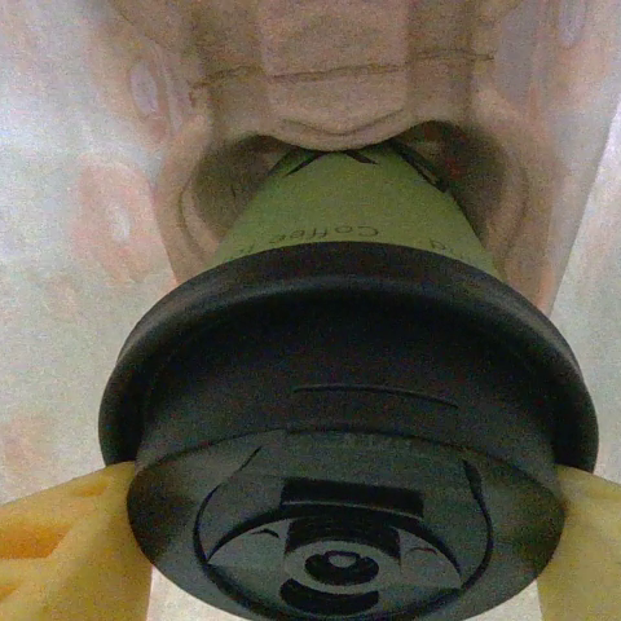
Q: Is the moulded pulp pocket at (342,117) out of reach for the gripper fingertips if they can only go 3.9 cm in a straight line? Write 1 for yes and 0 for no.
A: 1
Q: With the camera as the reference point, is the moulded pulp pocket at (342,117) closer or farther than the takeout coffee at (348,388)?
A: farther
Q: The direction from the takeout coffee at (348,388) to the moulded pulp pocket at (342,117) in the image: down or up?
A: up
